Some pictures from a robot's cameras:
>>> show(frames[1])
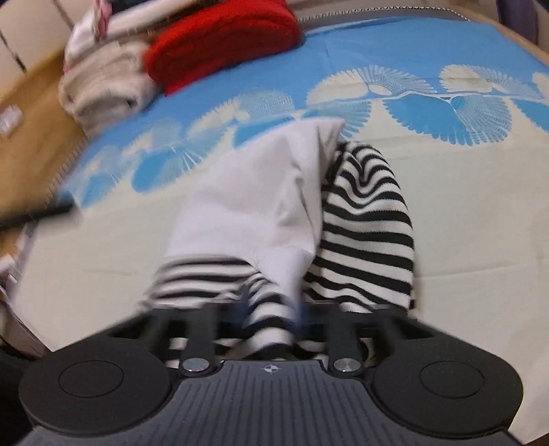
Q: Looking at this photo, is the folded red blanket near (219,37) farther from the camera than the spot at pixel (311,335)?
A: yes
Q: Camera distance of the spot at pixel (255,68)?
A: I'd estimate 0.723 m.
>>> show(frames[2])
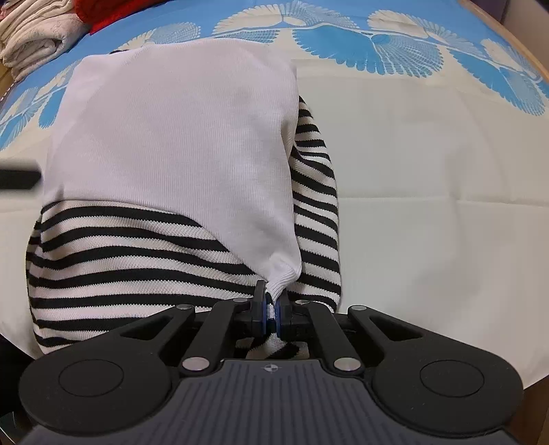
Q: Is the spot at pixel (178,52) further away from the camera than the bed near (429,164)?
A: no
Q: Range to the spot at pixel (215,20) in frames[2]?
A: It's 0.409 m away.
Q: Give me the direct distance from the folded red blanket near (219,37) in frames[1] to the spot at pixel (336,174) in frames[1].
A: It's about 0.817 m.
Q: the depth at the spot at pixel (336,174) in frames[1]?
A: 0.189 m from the camera.
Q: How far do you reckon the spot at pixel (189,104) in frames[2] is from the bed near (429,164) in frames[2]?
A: Around 0.229 m.
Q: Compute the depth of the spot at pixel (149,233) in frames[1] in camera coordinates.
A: 0.421 m or so.
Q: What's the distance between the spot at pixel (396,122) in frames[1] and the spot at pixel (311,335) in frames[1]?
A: The distance is about 0.401 m.
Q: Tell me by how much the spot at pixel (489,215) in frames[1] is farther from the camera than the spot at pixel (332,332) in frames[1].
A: 0.152 m, approximately.
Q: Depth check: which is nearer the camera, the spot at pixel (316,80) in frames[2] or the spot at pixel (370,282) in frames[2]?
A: the spot at pixel (370,282) in frames[2]
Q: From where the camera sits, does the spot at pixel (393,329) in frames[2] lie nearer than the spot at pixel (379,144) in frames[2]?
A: yes
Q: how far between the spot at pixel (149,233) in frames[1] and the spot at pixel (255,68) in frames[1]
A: Around 0.640 m.
